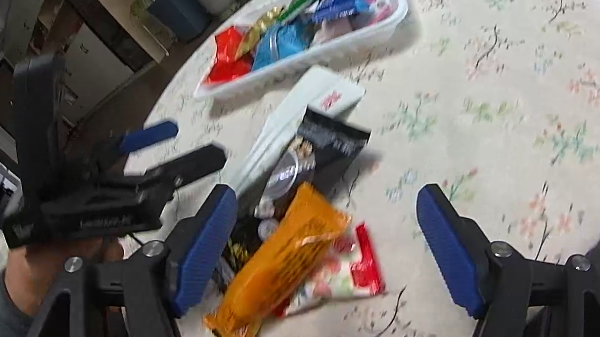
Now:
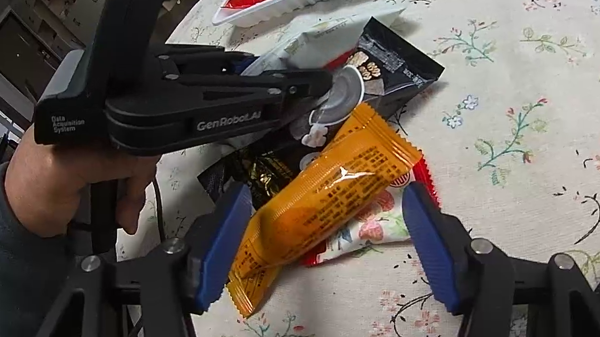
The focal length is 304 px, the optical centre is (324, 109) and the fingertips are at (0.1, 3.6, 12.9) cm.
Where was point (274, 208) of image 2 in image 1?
[247, 272]
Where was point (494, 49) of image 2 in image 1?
[435, 122]
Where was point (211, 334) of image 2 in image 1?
out of view
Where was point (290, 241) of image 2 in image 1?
[261, 297]
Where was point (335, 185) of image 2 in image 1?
[289, 250]
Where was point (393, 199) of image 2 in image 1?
[340, 264]
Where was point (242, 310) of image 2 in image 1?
out of view
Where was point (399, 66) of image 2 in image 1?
[329, 143]
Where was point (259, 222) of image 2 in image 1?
[238, 284]
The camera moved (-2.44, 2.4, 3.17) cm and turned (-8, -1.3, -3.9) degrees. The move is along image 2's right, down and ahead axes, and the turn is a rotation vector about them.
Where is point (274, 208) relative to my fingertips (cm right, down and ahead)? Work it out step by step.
Same point in image 1: (247, 272)
Lens distortion: too large to triangulate
Depth by eye ≈ 13.1 cm
Right of the camera ≈ -2.3 cm
Down from the camera ≈ 4.5 cm
Offset = (right, down, depth) - fingertips = (-2.3, 4.5, 13.1) - (0.1, 3.6, 12.9) = (-2.4, 0.9, 0.2) cm
Would closing now pinch that exact spot? maybe
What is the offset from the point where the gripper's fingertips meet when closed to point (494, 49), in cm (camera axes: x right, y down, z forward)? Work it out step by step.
Same point in image 1: (435, 122)
Lens distortion: too large to triangulate
Depth by eye ≈ 16.3 cm
Right of the camera ≈ 10.4 cm
Down from the camera ≈ -3.7 cm
Offset = (right, down, depth) - fingertips = (10.4, -3.7, 16.3) - (0.1, 3.6, 12.9) = (10.3, -7.3, 3.4) cm
Would closing now pinch that exact spot? no
